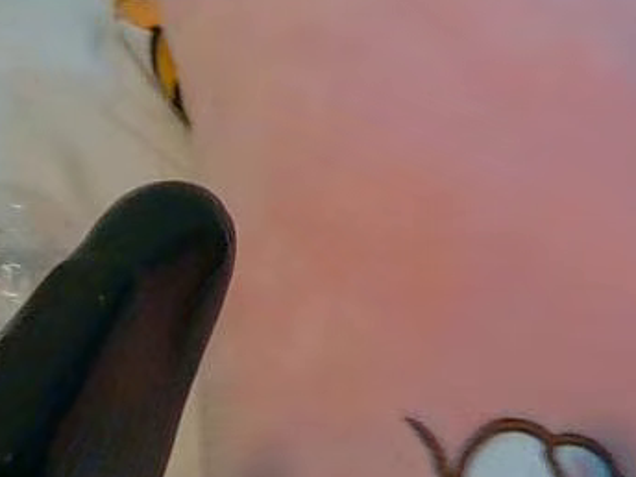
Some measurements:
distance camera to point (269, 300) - 21.1 cm
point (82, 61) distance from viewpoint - 43.3 cm
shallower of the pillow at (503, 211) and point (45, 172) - the pillow at (503, 211)
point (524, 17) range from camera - 23.8 cm
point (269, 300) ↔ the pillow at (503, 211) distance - 6.8 cm
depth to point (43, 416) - 6.3 cm
